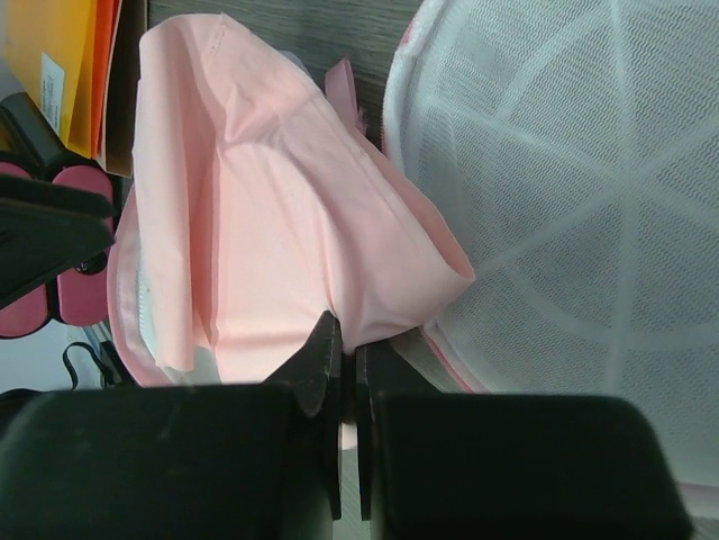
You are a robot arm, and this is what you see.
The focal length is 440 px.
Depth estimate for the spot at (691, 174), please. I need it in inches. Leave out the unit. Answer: 4.3
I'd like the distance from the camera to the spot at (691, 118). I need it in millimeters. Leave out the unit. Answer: 109
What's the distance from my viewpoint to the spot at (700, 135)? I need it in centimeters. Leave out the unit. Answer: 10.8
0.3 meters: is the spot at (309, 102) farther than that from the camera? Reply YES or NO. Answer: NO.
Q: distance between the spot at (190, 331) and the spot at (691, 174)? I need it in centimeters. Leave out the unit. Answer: 17.4
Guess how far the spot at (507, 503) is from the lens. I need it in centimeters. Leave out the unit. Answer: 3.0
